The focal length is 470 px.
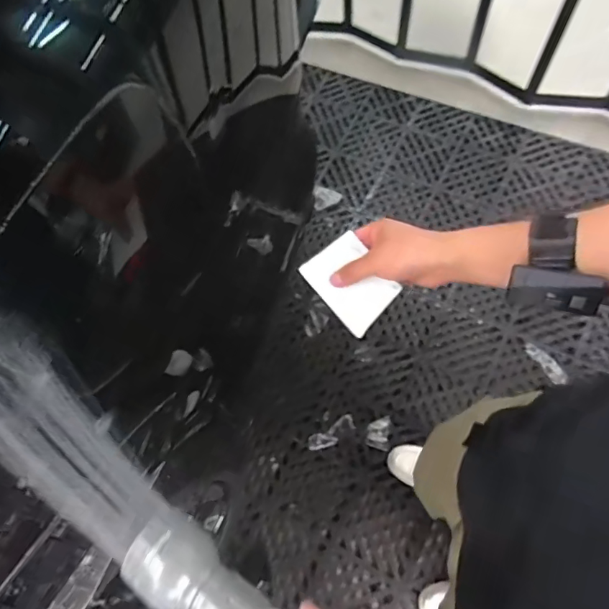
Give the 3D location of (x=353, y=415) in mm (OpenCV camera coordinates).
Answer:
(148, 338, 1439)

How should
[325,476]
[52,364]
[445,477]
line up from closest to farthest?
[52,364] → [445,477] → [325,476]

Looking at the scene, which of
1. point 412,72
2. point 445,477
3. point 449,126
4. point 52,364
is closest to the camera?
point 52,364

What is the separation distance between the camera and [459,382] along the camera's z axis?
1.49 m

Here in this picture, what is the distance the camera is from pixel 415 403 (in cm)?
147.9

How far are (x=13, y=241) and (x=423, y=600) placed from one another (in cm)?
145.0

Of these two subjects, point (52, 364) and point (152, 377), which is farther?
point (152, 377)

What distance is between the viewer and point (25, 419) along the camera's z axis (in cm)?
34.9

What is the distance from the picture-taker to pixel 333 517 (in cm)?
134.8

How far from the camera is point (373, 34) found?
225.3 cm

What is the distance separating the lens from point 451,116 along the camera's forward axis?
197.5 cm

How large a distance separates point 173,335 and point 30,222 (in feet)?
1.65

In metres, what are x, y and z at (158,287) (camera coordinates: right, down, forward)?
(-0.468, -0.052, 1.496)

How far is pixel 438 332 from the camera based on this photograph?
157.7 cm

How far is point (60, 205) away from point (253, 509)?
102.3cm

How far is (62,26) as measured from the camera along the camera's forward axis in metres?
2.11

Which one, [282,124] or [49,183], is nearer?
[49,183]

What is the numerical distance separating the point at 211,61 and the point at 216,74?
4.4 cm

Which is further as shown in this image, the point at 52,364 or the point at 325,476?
the point at 325,476

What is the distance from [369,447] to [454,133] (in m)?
1.29

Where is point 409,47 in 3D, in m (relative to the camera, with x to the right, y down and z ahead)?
(0.468, -1.149, 2.180)

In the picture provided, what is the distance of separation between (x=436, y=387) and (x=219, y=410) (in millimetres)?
681

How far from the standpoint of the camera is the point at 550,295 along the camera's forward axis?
399mm
